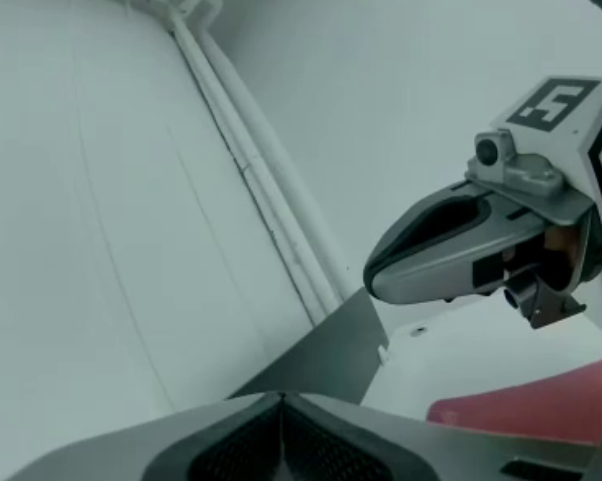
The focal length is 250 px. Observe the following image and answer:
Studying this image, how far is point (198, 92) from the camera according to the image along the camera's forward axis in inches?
39.25

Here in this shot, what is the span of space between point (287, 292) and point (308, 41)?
133.7 centimetres

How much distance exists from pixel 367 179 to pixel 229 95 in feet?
2.672

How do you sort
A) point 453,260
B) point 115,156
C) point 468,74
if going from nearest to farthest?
point 453,260 → point 115,156 → point 468,74

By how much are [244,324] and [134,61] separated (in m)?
1.095

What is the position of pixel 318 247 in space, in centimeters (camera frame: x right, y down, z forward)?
(7.5, 3.1, 107.1)

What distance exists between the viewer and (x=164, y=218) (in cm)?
57.5

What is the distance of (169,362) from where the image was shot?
0.414 meters

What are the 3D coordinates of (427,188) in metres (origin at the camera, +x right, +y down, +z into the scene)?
(0.540, -0.226, 1.001)

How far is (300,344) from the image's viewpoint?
1.656ft

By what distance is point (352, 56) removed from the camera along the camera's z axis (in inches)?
43.53

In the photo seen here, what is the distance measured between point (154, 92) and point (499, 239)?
42.28 inches

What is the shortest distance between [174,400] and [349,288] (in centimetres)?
79.4

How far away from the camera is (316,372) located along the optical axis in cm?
51.1

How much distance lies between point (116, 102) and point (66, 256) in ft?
1.814

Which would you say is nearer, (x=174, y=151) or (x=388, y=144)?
(x=174, y=151)

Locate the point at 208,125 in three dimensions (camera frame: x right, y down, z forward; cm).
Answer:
(-36.9, -48.0, 93.4)

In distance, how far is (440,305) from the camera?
99.7 cm

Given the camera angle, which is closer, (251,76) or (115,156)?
(115,156)

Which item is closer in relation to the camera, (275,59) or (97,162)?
(97,162)

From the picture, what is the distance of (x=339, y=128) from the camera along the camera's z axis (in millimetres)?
1156

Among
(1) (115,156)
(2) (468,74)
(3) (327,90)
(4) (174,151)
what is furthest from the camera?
(3) (327,90)

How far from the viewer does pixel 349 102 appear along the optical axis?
112.7cm
